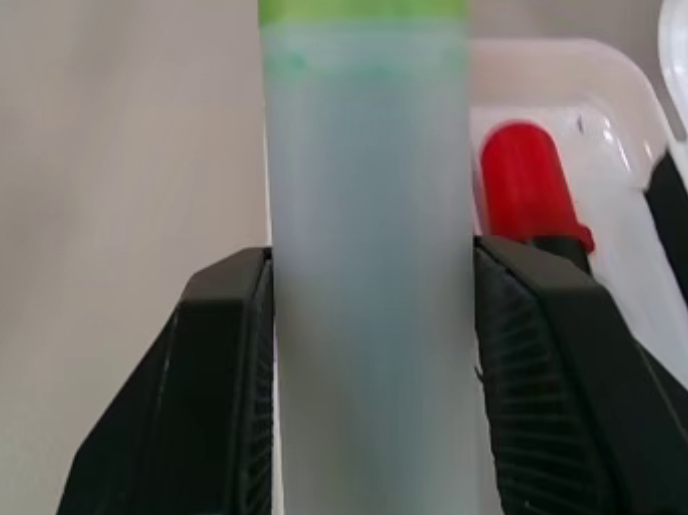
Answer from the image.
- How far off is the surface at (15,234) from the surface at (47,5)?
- 7.4 cm
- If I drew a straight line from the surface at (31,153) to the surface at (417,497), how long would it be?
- 13.4 cm
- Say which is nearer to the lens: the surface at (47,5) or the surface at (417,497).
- the surface at (417,497)
